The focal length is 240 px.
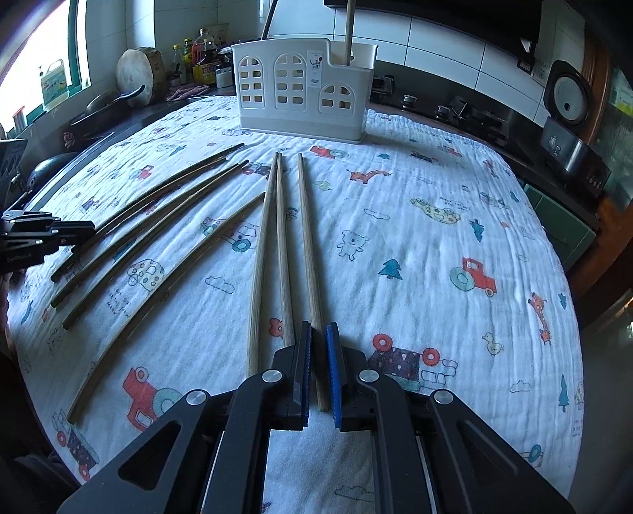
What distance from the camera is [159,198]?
205mm

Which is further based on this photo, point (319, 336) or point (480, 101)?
point (480, 101)

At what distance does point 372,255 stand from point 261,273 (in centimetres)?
7.6

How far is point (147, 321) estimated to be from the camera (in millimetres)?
125

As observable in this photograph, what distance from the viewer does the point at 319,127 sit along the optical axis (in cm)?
28.3

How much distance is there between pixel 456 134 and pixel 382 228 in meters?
0.42

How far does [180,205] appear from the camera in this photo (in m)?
0.19

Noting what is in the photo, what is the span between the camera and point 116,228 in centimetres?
17.8

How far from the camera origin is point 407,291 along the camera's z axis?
0.15 m

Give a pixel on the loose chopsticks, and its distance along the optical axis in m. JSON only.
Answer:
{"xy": [285, 257], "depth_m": 0.158}

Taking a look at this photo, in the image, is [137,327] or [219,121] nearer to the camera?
[137,327]

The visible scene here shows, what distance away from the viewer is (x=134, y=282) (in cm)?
14.1

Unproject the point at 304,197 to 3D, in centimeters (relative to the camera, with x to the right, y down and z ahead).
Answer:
(-0.9, -6.0, 19.8)

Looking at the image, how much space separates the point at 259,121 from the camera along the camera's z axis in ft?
0.99

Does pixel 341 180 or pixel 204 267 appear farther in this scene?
pixel 341 180

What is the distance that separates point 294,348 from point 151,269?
0.13 meters

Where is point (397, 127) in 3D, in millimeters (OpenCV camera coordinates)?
(144, -250, 359)

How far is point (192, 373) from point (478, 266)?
0.694 feet
